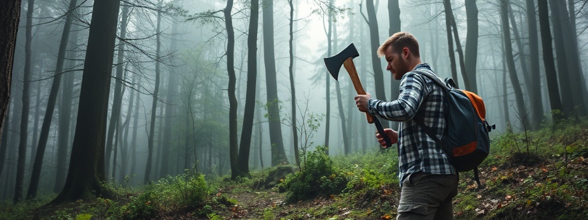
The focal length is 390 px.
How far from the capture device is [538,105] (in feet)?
59.3

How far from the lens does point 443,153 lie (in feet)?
7.95

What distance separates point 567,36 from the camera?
846 inches

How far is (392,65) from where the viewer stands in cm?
281

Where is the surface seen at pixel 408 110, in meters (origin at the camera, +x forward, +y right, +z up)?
(2.35, 0.70, -0.01)

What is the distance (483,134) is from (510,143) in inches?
261

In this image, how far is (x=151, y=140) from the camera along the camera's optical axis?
25.7 meters

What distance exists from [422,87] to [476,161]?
22.4 inches

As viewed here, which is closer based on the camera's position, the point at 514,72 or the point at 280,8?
the point at 514,72

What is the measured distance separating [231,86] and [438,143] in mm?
12855

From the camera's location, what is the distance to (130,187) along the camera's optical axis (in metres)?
15.8

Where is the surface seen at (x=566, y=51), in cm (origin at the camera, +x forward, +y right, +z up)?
(2120, 1518, 328)

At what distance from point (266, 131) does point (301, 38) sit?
22.5m

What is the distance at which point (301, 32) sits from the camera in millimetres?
49766

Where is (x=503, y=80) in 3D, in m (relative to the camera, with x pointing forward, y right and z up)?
(31.15, 17.11, 2.42)

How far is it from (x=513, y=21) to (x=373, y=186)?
2673 cm

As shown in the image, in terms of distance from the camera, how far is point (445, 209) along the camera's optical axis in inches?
106

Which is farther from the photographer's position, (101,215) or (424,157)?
(101,215)

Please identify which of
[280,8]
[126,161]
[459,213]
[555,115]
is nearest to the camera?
[459,213]

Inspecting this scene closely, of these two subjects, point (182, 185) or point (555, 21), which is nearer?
point (182, 185)

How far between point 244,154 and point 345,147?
12891mm

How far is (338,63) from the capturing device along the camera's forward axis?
3.05 m

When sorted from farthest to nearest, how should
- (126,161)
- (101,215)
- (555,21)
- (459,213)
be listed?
1. (126,161)
2. (555,21)
3. (101,215)
4. (459,213)
